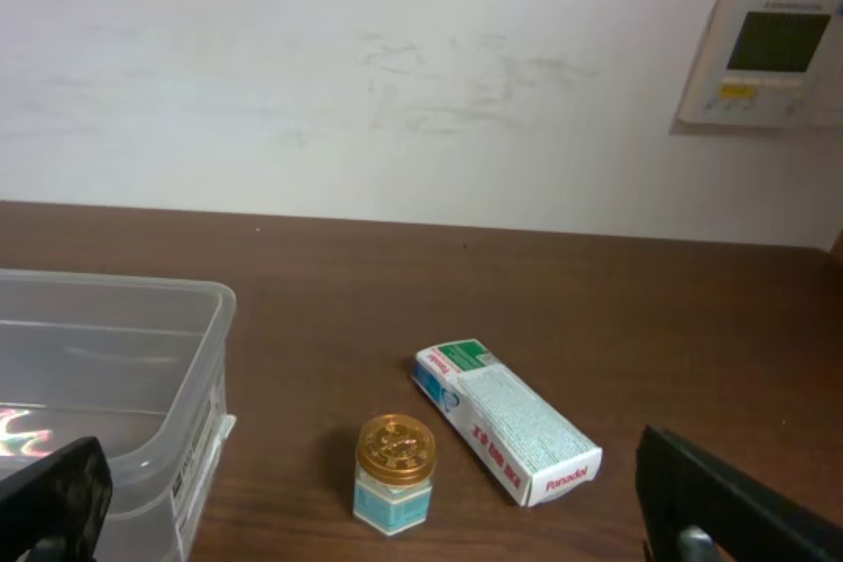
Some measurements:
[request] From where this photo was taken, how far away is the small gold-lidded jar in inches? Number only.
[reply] 9.8
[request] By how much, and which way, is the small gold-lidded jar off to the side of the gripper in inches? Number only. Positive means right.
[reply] +0.8
